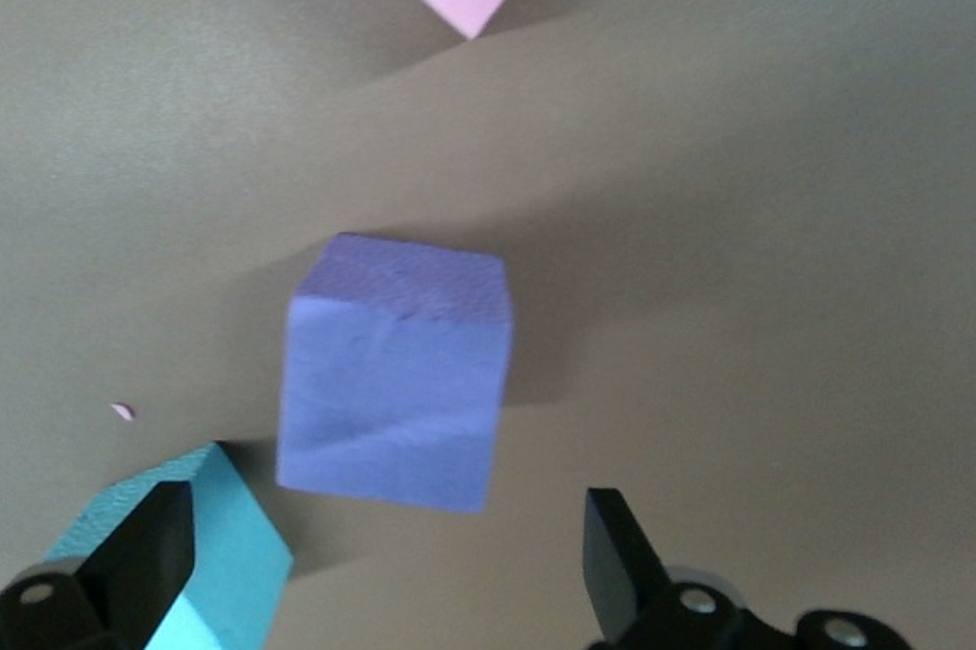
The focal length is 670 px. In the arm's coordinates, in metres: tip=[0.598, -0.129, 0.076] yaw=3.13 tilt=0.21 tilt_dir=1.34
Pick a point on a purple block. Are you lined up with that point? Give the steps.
Purple block: pixel (390, 375)
Spot straight below the gripper: (398, 466)
Offset right in the picture: about -0.001 m
Offset up in the picture: about 0.028 m
Picture right, in the arm's axes = (cos(yaw), sin(yaw)) = (cos(3.13), sin(3.13)) = (-1.000, 0.012)
Picture up, in the arm's axes = (-sin(yaw), cos(yaw)) = (-0.012, -1.000)
Move = offset right * picture right + offset up * picture up = -0.001 * (-1.000, 0.012) + 0.028 * (-0.012, -1.000) = (0.001, -0.028) m
New position = tip + move = (0.598, -0.129) + (0.001, -0.028) = (0.599, -0.157) m
Length of the move = sqrt(0.001^2 + (-0.028)^2) = 0.028 m
Lined up (within 0.02 m)? 0.028 >= 0.02, so no
